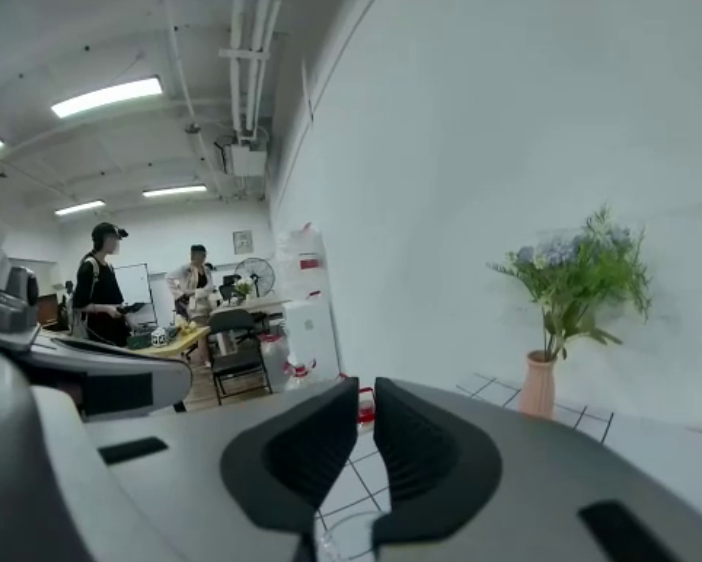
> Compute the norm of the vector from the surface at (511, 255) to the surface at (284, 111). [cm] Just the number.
298.3
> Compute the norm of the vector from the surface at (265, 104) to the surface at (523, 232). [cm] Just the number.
363.4
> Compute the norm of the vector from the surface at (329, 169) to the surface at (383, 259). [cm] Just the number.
73.3
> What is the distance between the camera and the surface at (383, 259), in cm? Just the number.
82.1
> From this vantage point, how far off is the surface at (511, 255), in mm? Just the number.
328
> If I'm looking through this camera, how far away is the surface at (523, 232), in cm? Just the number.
34.0
